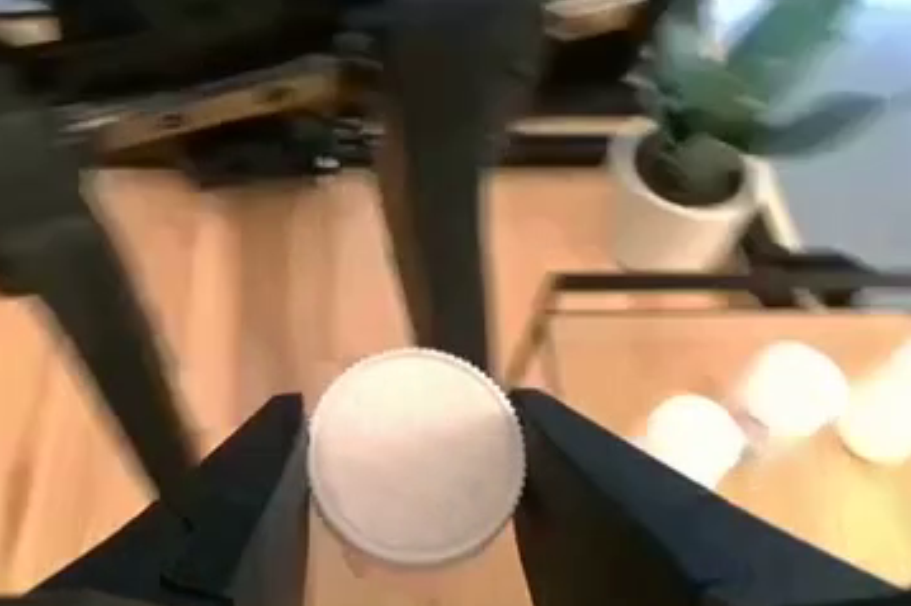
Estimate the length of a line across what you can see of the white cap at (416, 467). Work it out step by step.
Actual size ≈ 2.7 cm
Edge pixels: (416, 348), (416, 564)
Apparent size = 564 − 348 = 216 px
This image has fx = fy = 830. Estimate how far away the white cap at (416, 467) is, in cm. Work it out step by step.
Depth = focal length × actual size / apparent size = 830 × 2.7 / 216 = 10.4 cm
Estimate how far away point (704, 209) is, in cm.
55.0
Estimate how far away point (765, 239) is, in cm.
59.3
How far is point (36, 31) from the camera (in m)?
0.130
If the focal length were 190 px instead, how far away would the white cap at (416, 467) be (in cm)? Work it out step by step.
Depth = focal length × actual size / apparent size = 190 × 2.7 / 216 = 2.4 cm
